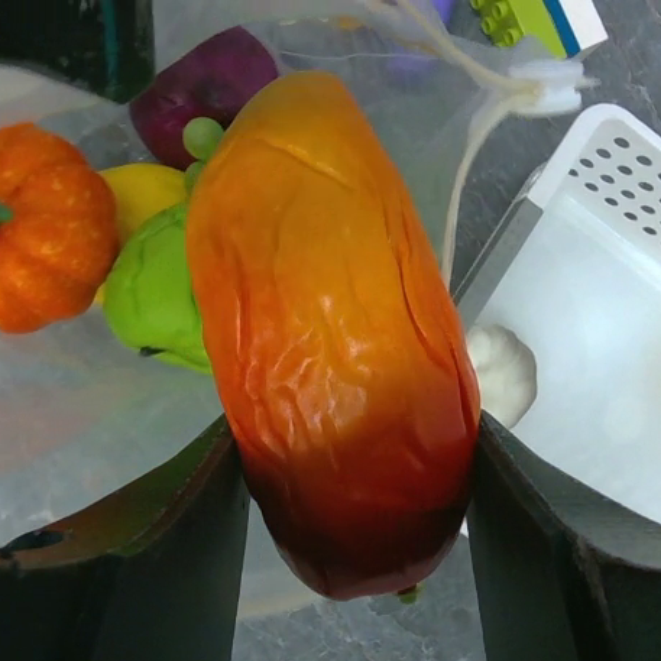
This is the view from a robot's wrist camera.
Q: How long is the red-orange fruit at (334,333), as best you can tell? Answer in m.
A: About 0.106 m.
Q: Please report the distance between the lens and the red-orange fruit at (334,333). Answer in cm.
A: About 11.4 cm.
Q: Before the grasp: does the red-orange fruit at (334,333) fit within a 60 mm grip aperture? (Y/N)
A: Y
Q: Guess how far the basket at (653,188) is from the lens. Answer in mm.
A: I'd say 328 mm.
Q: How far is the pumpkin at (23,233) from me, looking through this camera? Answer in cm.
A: Approximately 22.7 cm.
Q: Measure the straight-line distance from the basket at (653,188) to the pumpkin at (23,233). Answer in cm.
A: My estimate is 29.7 cm.
